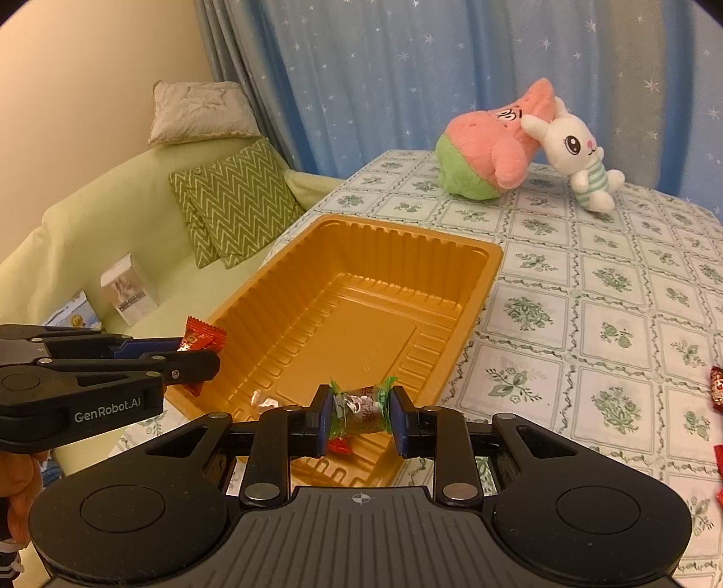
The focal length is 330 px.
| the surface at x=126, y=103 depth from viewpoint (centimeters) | 95.9 |
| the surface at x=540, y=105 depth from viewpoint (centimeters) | 39.1 |
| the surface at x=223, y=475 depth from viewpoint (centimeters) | 7.4 |
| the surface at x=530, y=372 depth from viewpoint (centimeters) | 27.0 |
